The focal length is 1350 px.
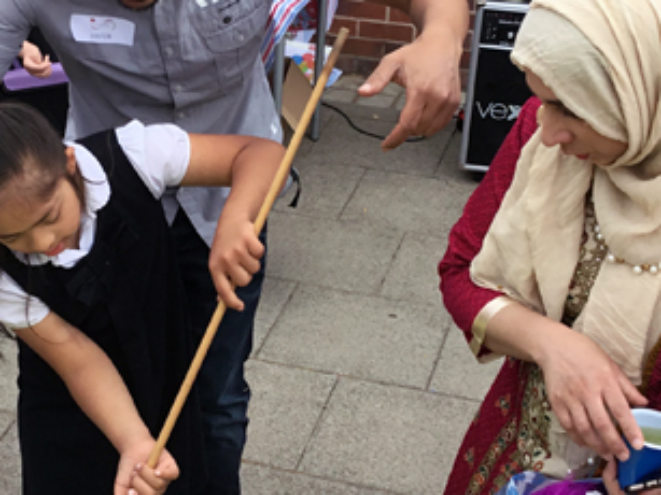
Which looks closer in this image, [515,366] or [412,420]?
[515,366]

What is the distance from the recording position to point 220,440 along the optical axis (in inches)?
110

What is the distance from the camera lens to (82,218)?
2173 mm

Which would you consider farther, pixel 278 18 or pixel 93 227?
pixel 278 18

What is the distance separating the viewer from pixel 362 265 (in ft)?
16.0

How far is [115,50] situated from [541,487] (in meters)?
1.06

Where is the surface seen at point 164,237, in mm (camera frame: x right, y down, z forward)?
(-288, -17, 2321)

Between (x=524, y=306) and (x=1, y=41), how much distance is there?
3.41 feet

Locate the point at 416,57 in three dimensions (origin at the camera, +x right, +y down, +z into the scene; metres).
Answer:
(0.14, -0.31, 2.20)

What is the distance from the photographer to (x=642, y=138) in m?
1.86

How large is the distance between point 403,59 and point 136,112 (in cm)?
60

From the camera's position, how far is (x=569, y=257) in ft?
6.79

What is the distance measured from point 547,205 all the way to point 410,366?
87.3 inches

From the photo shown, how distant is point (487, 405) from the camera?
7.67ft

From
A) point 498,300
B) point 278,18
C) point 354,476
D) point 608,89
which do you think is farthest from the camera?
point 278,18

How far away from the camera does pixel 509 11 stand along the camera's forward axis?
5410mm

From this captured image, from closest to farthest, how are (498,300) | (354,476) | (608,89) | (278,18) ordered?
(608,89) < (498,300) < (354,476) < (278,18)

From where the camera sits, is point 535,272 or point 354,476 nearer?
point 535,272

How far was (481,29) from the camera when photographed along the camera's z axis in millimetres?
5428

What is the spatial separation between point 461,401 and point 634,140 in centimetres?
230

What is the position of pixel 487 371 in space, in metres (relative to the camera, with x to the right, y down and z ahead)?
(0.49, 0.39, 4.27)

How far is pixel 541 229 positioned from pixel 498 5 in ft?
11.5

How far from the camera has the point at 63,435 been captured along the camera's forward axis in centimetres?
241
